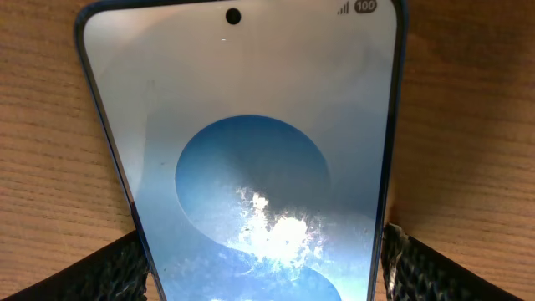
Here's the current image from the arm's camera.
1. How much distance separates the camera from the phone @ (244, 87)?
7 cm
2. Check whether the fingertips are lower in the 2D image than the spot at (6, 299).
no
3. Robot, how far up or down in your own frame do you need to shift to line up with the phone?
up 6 cm
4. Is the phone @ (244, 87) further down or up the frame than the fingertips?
up
